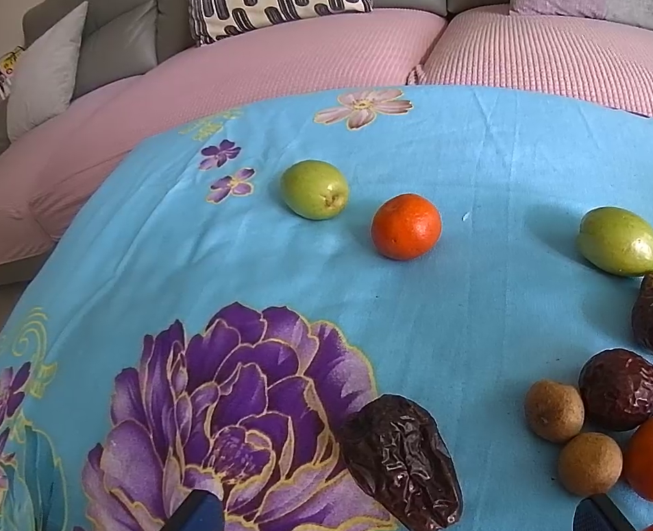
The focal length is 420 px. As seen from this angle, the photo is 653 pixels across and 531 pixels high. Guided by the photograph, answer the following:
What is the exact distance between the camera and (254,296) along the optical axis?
24.0 cm

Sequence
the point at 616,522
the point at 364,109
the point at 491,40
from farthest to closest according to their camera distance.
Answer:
the point at 491,40 → the point at 364,109 → the point at 616,522

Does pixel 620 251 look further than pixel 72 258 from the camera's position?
No

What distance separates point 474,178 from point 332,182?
9.5 centimetres

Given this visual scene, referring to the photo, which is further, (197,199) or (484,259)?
(197,199)

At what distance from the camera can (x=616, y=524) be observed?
0.213 feet

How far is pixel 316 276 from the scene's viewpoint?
24.1cm

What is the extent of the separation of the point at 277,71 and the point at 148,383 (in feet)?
1.574

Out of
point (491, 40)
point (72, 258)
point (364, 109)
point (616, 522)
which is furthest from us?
point (491, 40)

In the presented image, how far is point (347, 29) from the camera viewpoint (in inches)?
25.77

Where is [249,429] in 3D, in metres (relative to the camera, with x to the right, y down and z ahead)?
(-0.037, 0.073, 0.181)

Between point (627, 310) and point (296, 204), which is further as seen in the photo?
point (296, 204)

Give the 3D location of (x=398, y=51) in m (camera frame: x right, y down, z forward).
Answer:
(0.091, -0.328, 0.572)

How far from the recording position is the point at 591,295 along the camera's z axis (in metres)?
0.187

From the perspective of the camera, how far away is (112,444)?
195mm

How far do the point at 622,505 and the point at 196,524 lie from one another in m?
0.155

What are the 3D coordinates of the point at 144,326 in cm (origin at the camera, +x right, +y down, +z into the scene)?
(-11.5, 3.2, 24.6)

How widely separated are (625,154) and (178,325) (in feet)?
1.125

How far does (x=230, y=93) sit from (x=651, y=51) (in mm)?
595

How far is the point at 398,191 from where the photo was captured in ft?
0.917

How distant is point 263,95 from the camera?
517 millimetres

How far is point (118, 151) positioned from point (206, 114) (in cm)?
19.1

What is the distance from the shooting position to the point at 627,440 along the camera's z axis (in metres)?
0.129
